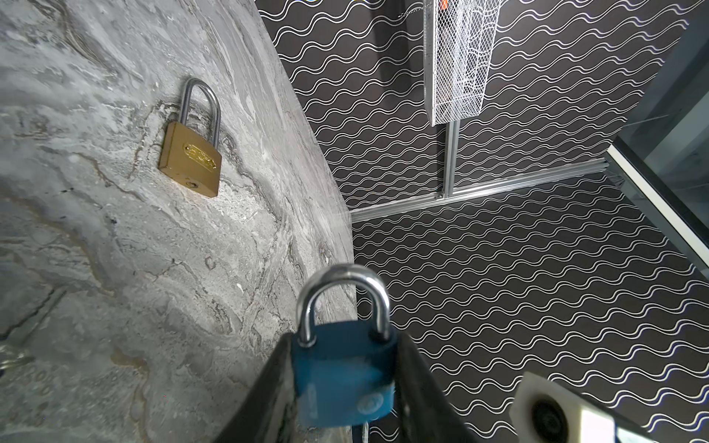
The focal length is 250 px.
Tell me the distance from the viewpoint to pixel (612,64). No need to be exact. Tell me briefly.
Pixel (612,64) has a depth from the camera of 64 cm.
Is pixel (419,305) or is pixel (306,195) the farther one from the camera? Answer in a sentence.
Of pixel (419,305) and pixel (306,195), the one farther from the camera is pixel (419,305).
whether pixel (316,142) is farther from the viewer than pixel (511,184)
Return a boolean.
False
